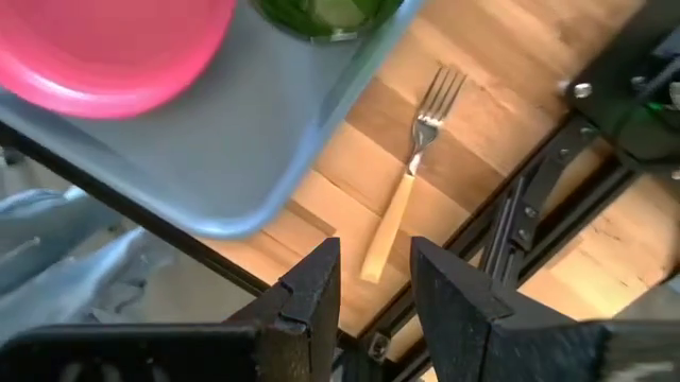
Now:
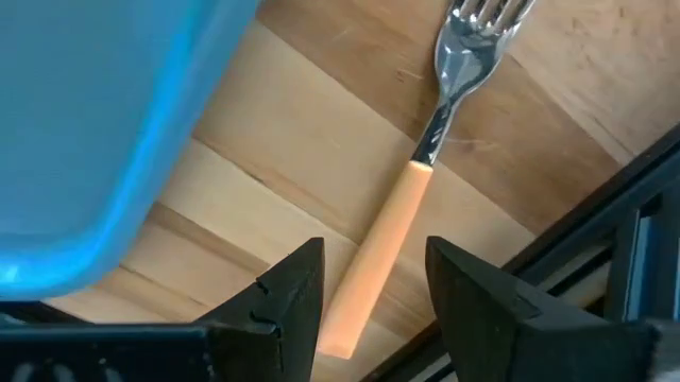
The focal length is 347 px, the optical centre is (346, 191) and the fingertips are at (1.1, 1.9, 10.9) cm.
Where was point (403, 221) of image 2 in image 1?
[402, 204]
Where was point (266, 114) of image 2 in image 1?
[342, 155]
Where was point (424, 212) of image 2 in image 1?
[412, 201]
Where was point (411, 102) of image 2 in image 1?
[405, 149]
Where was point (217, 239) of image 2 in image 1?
[314, 217]
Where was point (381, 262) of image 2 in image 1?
[392, 228]
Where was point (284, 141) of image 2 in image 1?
[349, 167]
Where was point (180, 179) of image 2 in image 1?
[301, 186]
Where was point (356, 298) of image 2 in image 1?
[380, 246]
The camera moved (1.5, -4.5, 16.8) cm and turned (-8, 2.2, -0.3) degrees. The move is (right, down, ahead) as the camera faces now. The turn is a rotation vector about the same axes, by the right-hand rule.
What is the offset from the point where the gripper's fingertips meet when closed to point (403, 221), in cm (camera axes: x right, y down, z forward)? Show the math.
Same point in image 1: (402, 204)
Lens distortion: small
With the camera's turn undone = (402, 204) rotated by (8, -2.2, 0.3) degrees = (389, 156)
Disparity in y = 156 - 221 = -65 px
Pixels from centre = 156 - 191 = -35 px
Depth = (focal length · move down - pixels from centre · move ahead) / disparity = (347 · (-4.5) - (-35) · 16.8) / (-65) = (-1561.5 - (-588)) / (-65) = -973.5 / (-65) = 15.0 cm
Right of the camera = (x - centre x) · depth / focal length = (403 - 346) · 15.0 / 347 = 2.5 cm
Down from the camera = (y - centre y) · depth / focal length = (221 - 191) · 15.0 / 347 = 1.3 cm
Offset = (right, down, depth) - fingertips = (2.5, 1.3, 15.0) - (1.1, 1.9, 10.9) = (1.4, -0.6, 4.1) cm
Between the fingers? no
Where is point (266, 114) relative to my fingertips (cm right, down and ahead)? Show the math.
Same point in image 1: (342, 155)
Lens distortion: small
With the camera's turn undone = (342, 155) rotated by (8, -2.2, 0.3) degrees = (329, 105)
Disparity in x = 329 - 266 = 63 px
Pixels from centre = 329 - 346 = -17 px
Depth = (focal length · move right - pixels from centre · move ahead) / disparity = (347 · 1.5 - (-17) · 16.8) / 63 = (520.5 - (-285.6)) / 63 = 806.1 / 63 = 12.8 cm
Right of the camera = (x - centre x) · depth / focal length = (266 - 346) · 12.8 / 347 = -3.0 cm
Down from the camera = (y - centre y) · depth / focal length = (114 - 191) · 12.8 / 347 = -2.8 cm
Offset = (right, down, depth) - fingertips = (-3.0, -2.8, 12.8) - (1.1, 1.9, 10.9) = (-4.1, -4.7, 1.9) cm
Between the fingers? no
